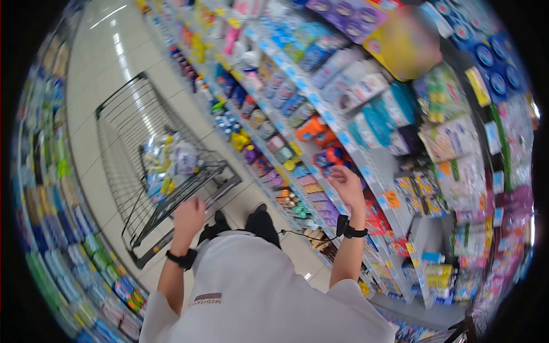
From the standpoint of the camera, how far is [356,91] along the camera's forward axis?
472 millimetres

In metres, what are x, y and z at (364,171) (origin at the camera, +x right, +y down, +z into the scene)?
(0.327, 0.004, 0.609)

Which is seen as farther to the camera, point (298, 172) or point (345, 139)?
point (298, 172)

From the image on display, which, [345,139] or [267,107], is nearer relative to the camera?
[345,139]

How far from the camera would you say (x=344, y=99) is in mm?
528

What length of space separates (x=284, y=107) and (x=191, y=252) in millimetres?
708

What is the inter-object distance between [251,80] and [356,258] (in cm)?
86.7

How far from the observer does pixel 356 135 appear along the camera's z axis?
21.54 inches

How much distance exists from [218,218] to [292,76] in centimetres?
121.2

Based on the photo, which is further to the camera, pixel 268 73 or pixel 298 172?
pixel 298 172

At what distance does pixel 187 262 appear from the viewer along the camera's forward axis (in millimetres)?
398

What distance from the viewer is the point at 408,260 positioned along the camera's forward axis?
870 millimetres

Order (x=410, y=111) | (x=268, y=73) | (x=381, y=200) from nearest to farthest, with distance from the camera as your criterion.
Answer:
(x=410, y=111) → (x=381, y=200) → (x=268, y=73)

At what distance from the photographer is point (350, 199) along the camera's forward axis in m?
0.471

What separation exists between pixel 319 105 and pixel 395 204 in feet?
1.635

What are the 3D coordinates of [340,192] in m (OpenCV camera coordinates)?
(0.187, 0.066, 0.495)

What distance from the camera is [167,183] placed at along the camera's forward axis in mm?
854

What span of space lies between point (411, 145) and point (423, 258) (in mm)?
634

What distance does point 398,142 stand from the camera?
59.8 centimetres

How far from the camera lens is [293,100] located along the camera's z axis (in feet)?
2.390

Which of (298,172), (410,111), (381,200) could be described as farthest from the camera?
(298,172)

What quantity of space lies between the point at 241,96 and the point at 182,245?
0.885 m

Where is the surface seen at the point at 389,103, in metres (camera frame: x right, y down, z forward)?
(0.363, -0.217, 0.456)
